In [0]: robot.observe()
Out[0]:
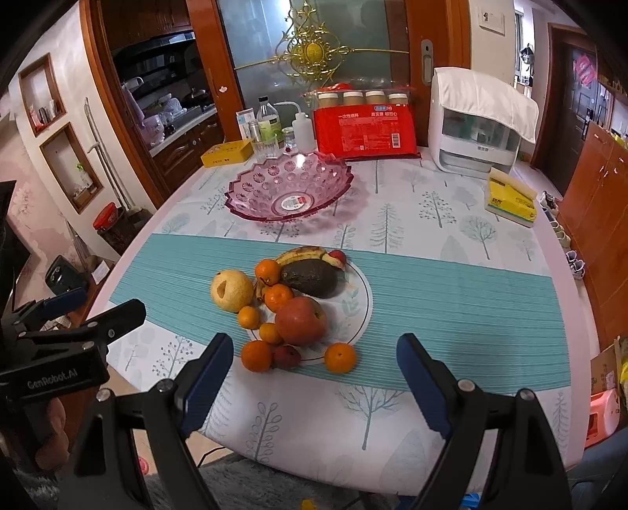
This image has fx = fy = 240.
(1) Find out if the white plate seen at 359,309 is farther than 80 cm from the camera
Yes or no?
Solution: No
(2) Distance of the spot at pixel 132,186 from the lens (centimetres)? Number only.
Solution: 119.2
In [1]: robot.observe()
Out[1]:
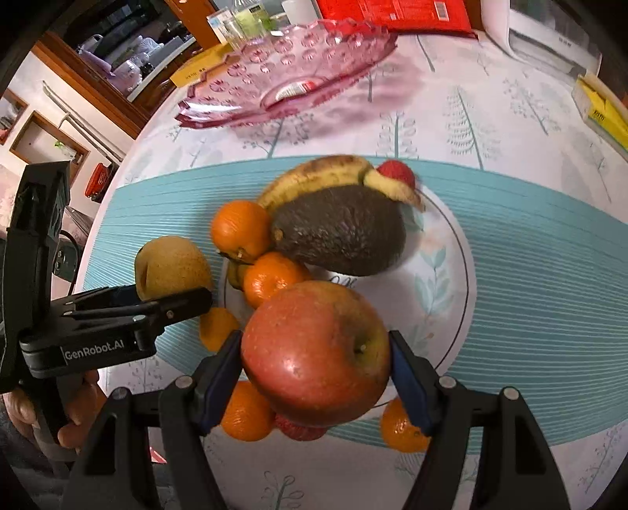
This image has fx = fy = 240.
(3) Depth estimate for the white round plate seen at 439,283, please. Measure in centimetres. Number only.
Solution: 15.0
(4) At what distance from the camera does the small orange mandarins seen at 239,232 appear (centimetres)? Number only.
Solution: 13.4
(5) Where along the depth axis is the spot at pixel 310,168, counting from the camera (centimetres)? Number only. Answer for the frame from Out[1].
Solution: 16.4
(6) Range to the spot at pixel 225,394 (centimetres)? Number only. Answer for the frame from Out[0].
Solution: 29.2
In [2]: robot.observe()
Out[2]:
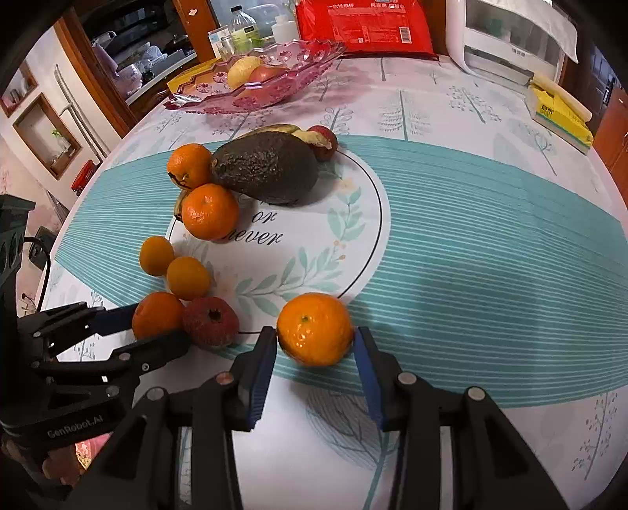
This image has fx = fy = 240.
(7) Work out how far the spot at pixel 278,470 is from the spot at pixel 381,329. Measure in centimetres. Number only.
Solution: 11.1
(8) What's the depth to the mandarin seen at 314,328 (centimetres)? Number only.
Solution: 10.7
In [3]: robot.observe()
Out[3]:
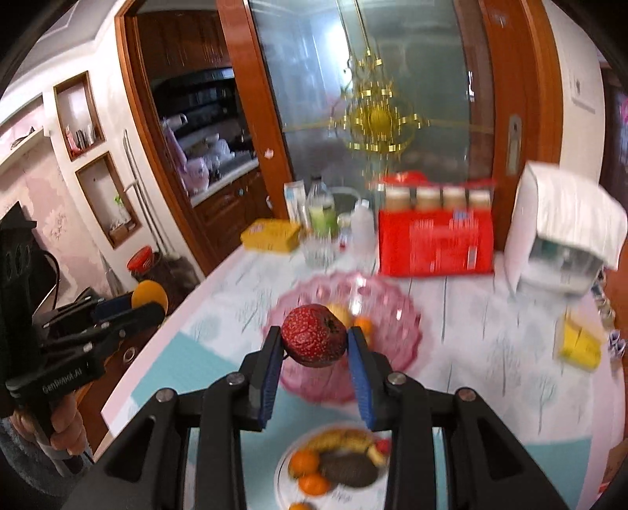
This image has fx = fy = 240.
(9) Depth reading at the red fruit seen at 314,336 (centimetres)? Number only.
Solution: 10.4
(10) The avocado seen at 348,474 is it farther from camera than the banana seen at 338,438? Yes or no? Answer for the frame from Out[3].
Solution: No
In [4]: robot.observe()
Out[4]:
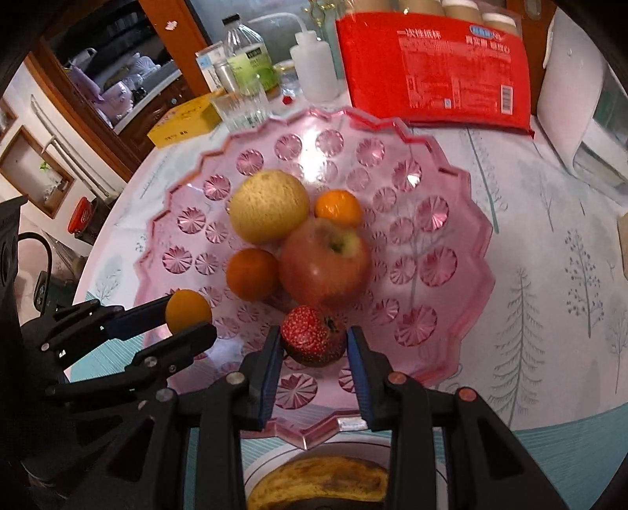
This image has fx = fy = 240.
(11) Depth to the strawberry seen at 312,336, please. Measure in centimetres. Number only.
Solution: 10.4
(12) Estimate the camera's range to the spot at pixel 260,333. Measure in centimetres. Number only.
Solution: 18.2
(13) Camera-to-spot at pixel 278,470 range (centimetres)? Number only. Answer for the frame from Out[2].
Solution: 10.7
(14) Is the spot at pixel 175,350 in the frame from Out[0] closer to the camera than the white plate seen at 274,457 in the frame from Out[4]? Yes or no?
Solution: No
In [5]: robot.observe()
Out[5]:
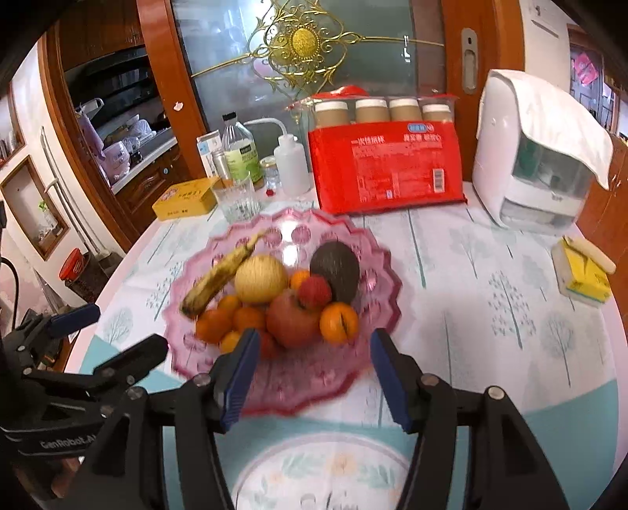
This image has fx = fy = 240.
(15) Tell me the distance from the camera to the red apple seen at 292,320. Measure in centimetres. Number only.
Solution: 24.0
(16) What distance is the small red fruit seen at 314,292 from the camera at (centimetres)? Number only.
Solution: 23.5
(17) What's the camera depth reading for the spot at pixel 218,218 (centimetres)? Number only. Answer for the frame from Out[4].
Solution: 22.3
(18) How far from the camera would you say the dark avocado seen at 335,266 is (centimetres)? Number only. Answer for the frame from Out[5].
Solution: 25.3
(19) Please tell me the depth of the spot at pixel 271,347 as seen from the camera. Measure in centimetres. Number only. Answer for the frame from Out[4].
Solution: 9.7
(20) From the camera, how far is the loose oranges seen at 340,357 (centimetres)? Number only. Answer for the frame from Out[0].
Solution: 27.9
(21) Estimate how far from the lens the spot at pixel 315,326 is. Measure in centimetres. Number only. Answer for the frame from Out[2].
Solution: 10.7
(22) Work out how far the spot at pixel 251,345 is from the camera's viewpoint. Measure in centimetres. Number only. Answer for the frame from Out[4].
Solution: 16.9
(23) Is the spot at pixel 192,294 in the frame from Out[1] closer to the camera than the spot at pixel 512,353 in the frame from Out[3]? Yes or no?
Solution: Yes
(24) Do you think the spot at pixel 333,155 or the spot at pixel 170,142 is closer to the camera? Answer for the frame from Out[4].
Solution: spot at pixel 333,155
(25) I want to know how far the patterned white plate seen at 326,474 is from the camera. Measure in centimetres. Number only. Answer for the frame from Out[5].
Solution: 17.5
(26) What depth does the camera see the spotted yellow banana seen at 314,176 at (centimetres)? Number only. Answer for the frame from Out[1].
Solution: 16.1
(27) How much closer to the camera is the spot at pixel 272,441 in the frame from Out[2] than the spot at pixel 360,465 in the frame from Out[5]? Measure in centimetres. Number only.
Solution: 6.1
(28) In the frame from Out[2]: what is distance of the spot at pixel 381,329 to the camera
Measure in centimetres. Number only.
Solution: 13.7
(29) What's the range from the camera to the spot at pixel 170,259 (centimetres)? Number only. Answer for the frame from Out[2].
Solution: 17.1
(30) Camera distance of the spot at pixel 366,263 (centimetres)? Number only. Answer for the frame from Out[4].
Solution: 15.2
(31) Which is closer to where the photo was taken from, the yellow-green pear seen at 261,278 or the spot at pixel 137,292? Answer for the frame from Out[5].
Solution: yellow-green pear seen at 261,278
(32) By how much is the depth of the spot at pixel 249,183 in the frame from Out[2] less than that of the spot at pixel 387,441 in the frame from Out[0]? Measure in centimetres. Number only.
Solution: 7.5
